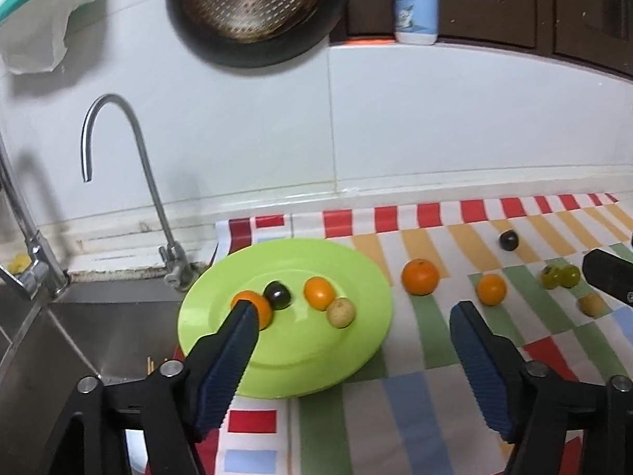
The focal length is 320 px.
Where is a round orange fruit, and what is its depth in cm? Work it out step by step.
Position in the image: (420, 275)
Edges: (401, 277), (439, 277)
Span in the image = 439 - 401 = 38 px
Actual span ≈ 4.1 cm
Distance from the camera = focal length · actual span / span in the image = 320 · 4.1 / 38 = 34.5 cm
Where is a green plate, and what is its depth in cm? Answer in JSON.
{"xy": [301, 355], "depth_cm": 26.7}
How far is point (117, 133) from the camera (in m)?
0.353
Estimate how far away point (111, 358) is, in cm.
26.9
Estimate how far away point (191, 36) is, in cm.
29.4
